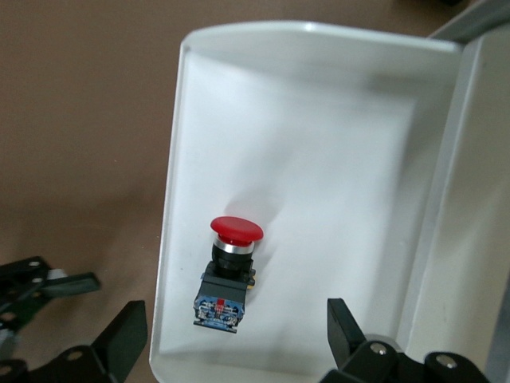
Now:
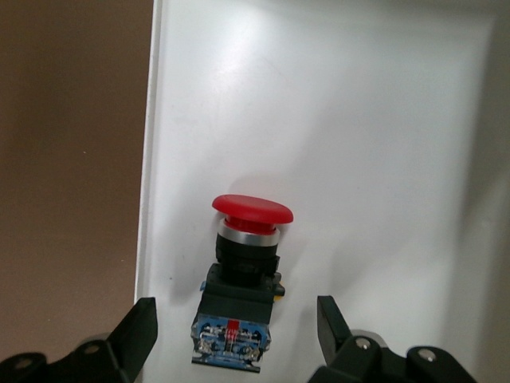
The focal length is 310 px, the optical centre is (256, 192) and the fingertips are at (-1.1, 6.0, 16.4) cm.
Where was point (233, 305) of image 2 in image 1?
[221, 290]
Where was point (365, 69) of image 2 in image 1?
[324, 132]
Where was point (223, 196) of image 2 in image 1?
[218, 219]
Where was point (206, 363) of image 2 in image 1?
[202, 325]
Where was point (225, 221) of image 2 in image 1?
[218, 236]
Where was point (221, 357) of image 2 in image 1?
[212, 322]
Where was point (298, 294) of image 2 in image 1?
[267, 284]
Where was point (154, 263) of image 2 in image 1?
[171, 258]
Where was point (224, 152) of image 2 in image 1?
[221, 185]
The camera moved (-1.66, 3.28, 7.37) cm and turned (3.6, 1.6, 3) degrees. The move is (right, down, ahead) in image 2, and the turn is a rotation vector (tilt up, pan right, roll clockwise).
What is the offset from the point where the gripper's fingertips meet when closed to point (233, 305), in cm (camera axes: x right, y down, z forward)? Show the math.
Same point in image 1: (221, 290)
Lens distortion: small
Without the rotation = (221, 290) rotated by (-3.6, -1.6, -3) degrees = (217, 314)
Parallax in x = 217 - 233 = -16 px
Pixels from centre = 217 - 256 = -39 px
Depth = (focal length * move right - pixels from centre * move ahead) / parallax = (310 * (-1.66) - (-39) * 7.37) / (-16) = (-514.6 - (-287.43)) / (-16) = -227.17 / (-16) = 14.2 cm
Right of the camera = (x - centre x) * depth / focal length = (233 - 256) * 14.2 / 310 = -1.1 cm
Down from the camera = (y - centre y) * depth / focal length = (305 - 192) * 14.2 / 310 = 5.2 cm
Offset = (right, down, depth) - fingertips = (-1.1, 5.2, 14.2) - (-1.1, 6.0, 16.4) = (0.0, -0.8, -2.2) cm
Between the fingers? maybe
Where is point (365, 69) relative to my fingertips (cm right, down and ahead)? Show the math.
Same point in image 1: (324, 132)
Lens distortion: small
Without the rotation = (324, 132) rotated by (-3.6, -1.6, -3) degrees = (312, 149)
Parallax in y = 149 - 69 = 80 px
Pixels from centre = 149 - 192 = -43 px
Depth = (focal length * move down - pixels from centre * move ahead) / parallax = (310 * 3.28 - (-43) * 7.37) / 80 = (1016.8 - (-316.91)) / 80 = 1333.71 / 80 = 16.7 cm
Right of the camera = (x - centre x) * depth / focal length = (365 - 256) * 16.7 / 310 = 5.9 cm
Down from the camera = (y - centre y) * depth / focal length = (69 - 192) * 16.7 / 310 = -6.6 cm
Offset = (right, down, depth) - fingertips = (5.9, -6.6, 16.7) - (-1.1, 6.0, 16.4) = (7.0, -12.6, 0.3) cm
Between the fingers? no
